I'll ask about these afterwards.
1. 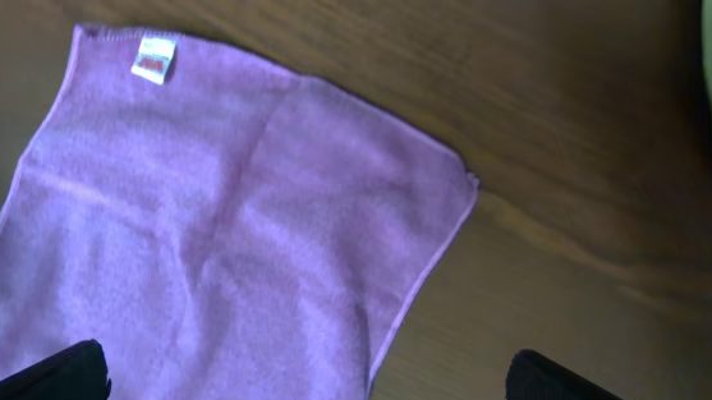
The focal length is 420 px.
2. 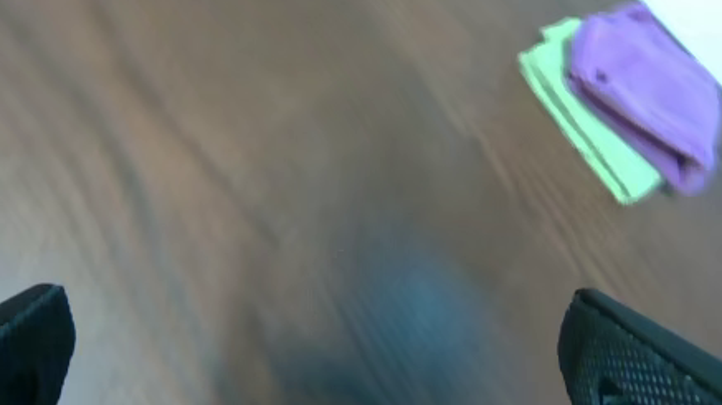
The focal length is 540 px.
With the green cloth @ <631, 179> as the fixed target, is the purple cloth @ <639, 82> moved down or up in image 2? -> Down.
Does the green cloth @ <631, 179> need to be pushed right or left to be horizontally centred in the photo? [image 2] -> Left.
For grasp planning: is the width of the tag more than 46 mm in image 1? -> No.
